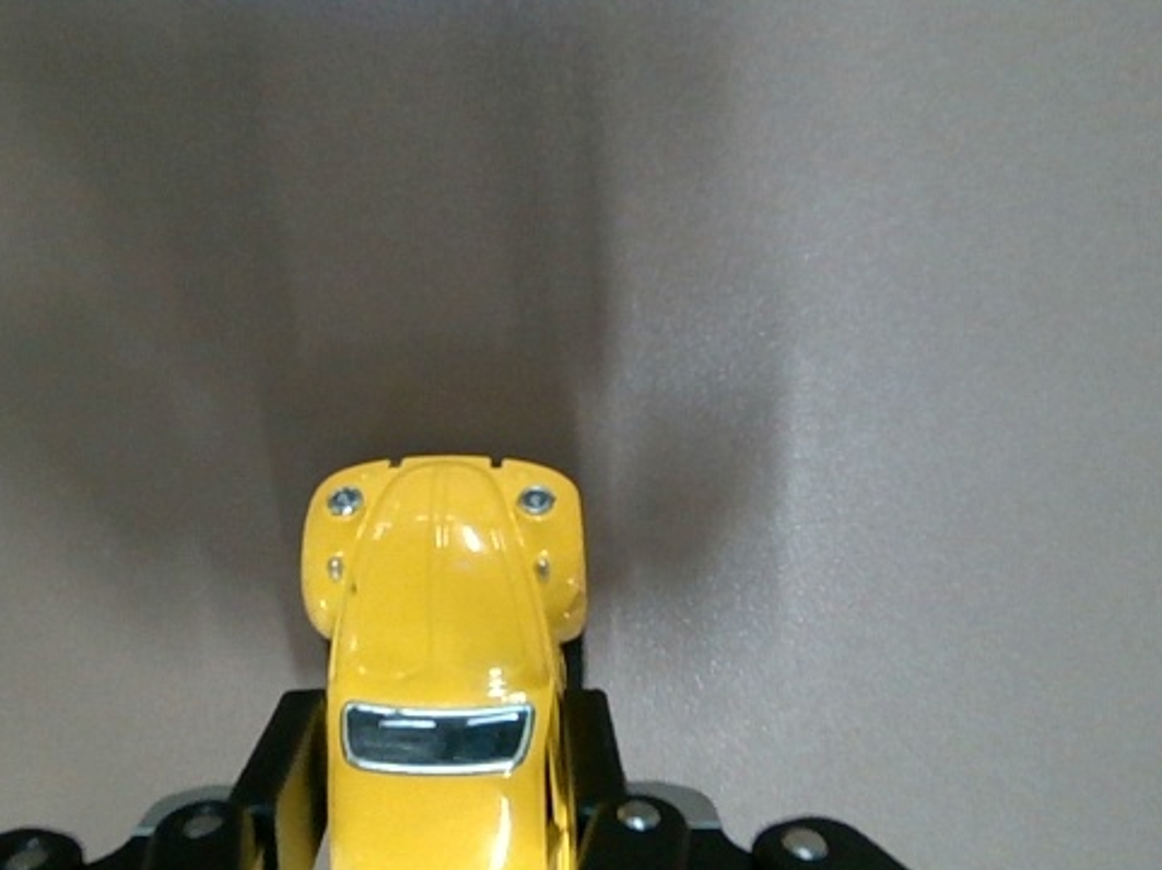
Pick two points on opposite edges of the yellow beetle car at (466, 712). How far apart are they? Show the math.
True size ≈ 3.2 cm
Endpoints: (329, 712), (558, 712)
Apparent size = 558 − 329 = 229 px
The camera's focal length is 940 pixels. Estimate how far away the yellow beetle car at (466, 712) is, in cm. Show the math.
Depth = focal length × true size ÷ apparent size = 940 × 3.2 ÷ 229 = 13.1 cm
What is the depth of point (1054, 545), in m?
0.157
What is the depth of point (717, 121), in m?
0.147
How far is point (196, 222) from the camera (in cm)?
15.5
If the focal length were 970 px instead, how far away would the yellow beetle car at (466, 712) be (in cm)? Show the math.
Depth = focal length × true size ÷ apparent size = 970 × 3.2 ÷ 229 = 13.6 cm
